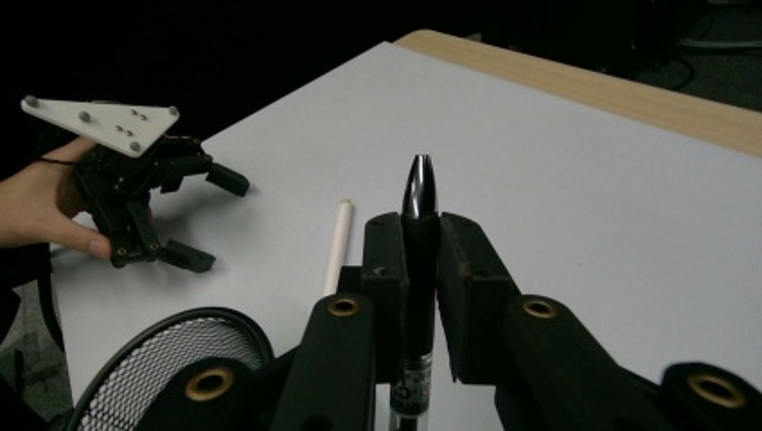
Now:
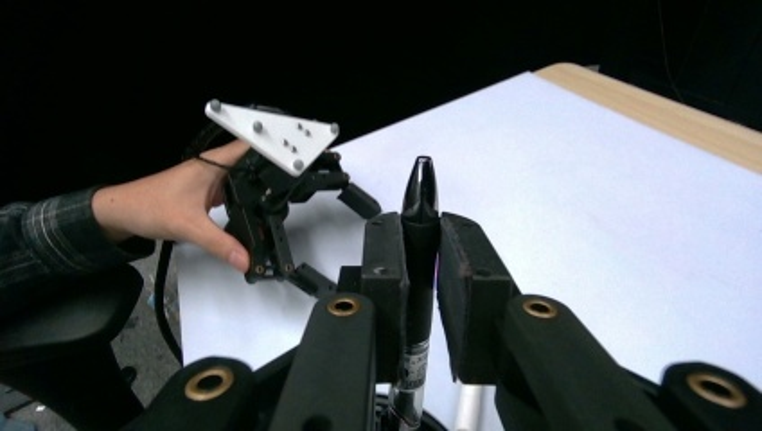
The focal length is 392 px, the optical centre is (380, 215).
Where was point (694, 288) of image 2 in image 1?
[508, 196]
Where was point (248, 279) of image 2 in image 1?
[115, 263]
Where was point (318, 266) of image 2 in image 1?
[194, 243]
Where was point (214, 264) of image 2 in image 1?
[96, 265]
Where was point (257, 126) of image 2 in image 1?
[84, 116]
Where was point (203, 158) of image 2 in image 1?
[46, 159]
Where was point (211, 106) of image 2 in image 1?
[26, 102]
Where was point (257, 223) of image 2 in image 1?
[114, 211]
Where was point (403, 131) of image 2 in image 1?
[275, 114]
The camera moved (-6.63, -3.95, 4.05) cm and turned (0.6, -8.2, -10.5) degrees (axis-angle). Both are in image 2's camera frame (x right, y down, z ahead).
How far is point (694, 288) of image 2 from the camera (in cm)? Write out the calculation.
In image 1: (508, 196)
Lens distortion: small
Without the rotation = (508, 196) rotated by (-0.6, 8.2, 10.5) degrees = (574, 229)
Parallax in x = 574 - 694 = -120 px
Pixels from centre = 574 - 380 = 194 px
Depth = (focal length × move right - pixels from centre × move ahead) / parallax = (392 × (-6.63) - 194 × 4.05) / (-120) = (-2598.96 - 785.7) / (-120) = -3384.66 / (-120) = 28.2 cm
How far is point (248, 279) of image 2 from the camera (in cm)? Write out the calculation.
In image 1: (115, 263)
Lens distortion: small
Without the rotation = (115, 263) rotated by (-0.6, 8.2, 10.5) degrees = (185, 223)
Parallax in x = 185 - 248 = -63 px
Pixels from centre = 185 - 380 = -195 px
Depth = (focal length × move right - pixels from centre × move ahead) / parallax = (392 × (-6.63) - (-195) × 4.05) / (-63) = (-2598.96 - (-789.75)) / (-63) = -1809.21 / (-63) = 28.7 cm
